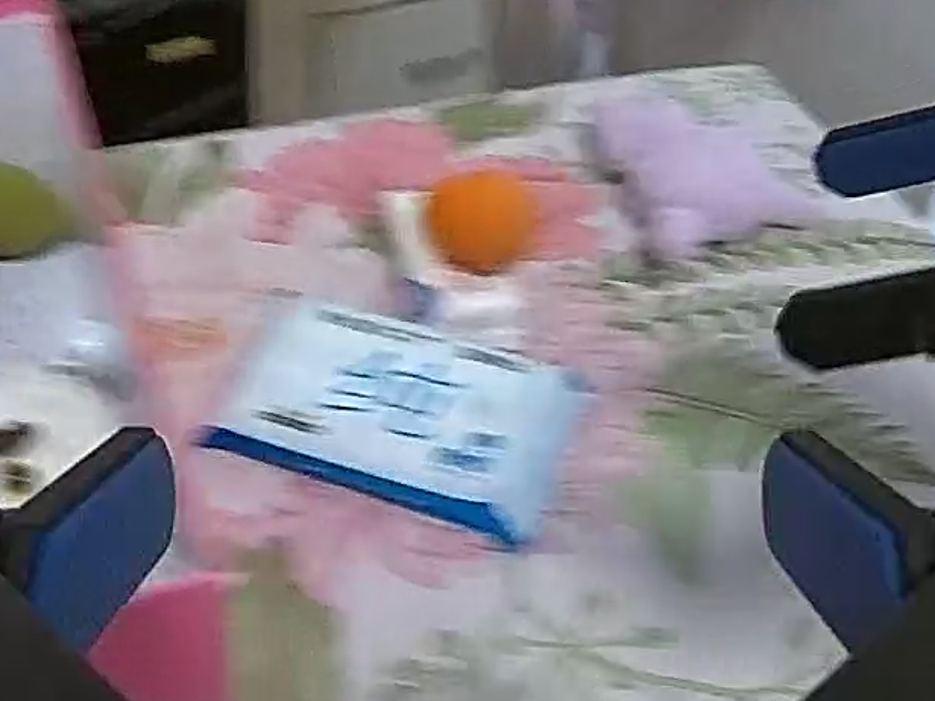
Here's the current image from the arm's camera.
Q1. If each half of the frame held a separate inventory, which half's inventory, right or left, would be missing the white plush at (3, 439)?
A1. right

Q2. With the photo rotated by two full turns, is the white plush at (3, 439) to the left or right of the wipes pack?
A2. left

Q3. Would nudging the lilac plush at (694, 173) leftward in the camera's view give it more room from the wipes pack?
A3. no

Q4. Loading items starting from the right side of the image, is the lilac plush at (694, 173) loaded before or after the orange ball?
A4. before

